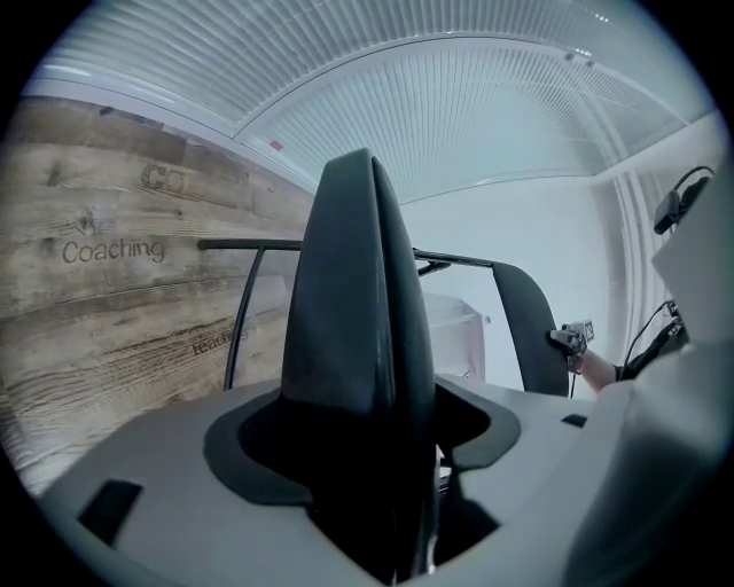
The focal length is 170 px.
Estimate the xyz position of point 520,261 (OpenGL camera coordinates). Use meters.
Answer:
(1.338, 0.278, -1.217)

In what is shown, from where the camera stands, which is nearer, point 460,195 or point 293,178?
point 293,178

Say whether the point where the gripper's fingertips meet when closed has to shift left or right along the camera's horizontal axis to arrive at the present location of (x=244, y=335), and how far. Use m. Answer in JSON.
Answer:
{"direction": "left", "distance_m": 0.322}

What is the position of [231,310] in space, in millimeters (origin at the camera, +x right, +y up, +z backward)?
(-337, -41, -364)

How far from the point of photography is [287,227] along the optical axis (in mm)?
626

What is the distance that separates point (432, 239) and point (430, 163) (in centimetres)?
74.2

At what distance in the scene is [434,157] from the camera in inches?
29.12

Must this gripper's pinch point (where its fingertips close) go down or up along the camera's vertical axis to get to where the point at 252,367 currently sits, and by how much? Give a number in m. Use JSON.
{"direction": "down", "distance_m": 0.140}

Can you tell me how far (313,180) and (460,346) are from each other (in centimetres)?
172.7

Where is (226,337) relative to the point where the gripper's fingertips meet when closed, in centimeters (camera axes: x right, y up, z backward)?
(-34.0, -5.1, -22.8)

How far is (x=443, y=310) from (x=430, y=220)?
835mm

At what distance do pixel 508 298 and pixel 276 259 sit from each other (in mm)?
694

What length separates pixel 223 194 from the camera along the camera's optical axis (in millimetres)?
368

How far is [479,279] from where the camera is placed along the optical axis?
143.0 centimetres

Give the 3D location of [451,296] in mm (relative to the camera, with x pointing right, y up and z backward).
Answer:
(798, -27, -1550)

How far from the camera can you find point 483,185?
3.730 feet

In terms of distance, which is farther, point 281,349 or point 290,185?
point 290,185

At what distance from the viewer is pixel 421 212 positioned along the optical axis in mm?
1421

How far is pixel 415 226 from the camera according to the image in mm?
1478

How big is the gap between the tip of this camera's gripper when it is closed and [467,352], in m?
1.70

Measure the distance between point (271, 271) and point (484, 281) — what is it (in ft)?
5.45

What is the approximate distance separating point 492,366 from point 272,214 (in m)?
2.23

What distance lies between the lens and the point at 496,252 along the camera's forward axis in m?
1.29

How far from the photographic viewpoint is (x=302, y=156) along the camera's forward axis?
564mm

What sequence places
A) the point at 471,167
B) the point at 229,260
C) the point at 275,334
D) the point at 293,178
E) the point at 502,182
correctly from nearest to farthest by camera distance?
the point at 229,260, the point at 275,334, the point at 293,178, the point at 471,167, the point at 502,182

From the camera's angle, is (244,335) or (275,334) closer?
(244,335)

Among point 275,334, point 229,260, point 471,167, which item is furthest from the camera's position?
point 471,167
